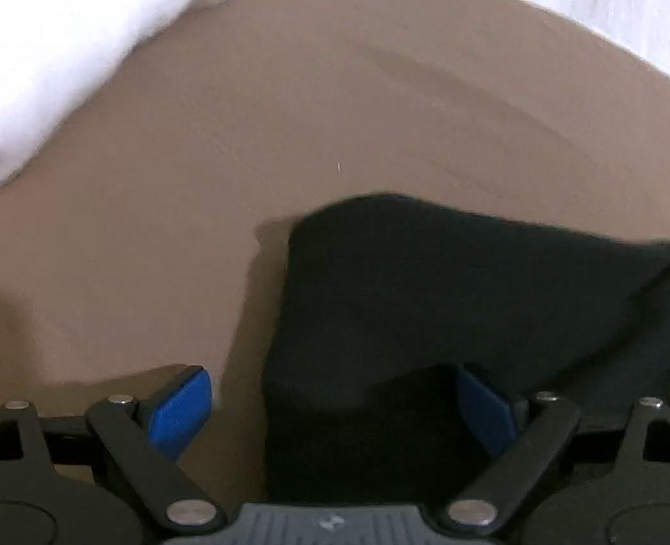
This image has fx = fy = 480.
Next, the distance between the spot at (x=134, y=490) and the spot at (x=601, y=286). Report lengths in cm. Roughly 17 cm in a straight line.
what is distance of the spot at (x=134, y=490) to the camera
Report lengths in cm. It's roughly 7 cm from the lens.
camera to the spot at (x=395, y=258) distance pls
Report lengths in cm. Its depth is about 16 cm.
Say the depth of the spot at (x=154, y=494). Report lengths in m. Roughly 0.07 m.
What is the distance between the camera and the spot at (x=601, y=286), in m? The camera is 0.17 m from the spot at (x=601, y=286).
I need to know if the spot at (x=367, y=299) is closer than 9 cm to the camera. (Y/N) N
